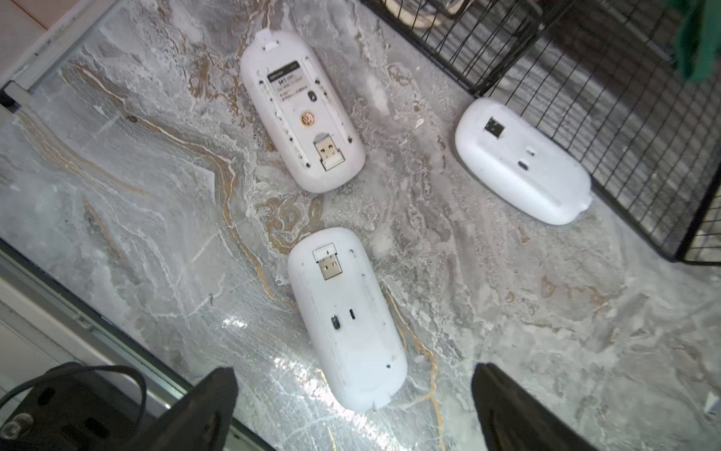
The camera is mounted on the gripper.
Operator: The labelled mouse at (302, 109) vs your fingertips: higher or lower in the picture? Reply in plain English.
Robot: In the picture, the labelled mouse at (302, 109) appears higher than the fingertips.
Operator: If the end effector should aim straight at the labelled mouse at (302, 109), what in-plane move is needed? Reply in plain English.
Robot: That's 3.4 centimetres to the left and 7.9 centimetres up.
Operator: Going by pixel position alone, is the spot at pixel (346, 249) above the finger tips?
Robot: Yes.
